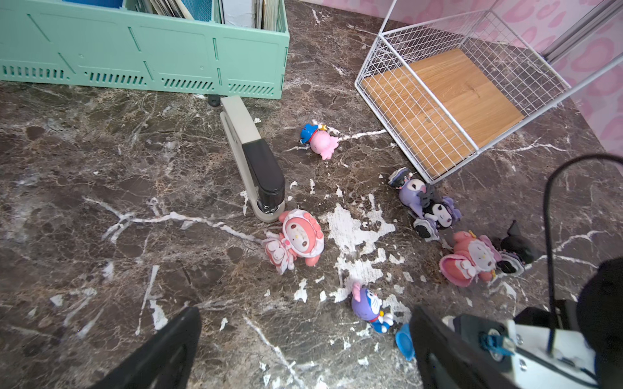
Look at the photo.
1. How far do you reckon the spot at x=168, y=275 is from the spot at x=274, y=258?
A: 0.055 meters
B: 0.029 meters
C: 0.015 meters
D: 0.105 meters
D
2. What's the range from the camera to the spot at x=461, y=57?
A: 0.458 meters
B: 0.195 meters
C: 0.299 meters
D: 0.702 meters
A
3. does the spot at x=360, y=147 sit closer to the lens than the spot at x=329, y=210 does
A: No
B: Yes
A
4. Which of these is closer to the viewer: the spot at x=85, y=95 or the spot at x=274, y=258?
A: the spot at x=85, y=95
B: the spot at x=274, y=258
B
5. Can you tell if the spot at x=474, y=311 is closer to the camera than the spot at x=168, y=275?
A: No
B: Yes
A
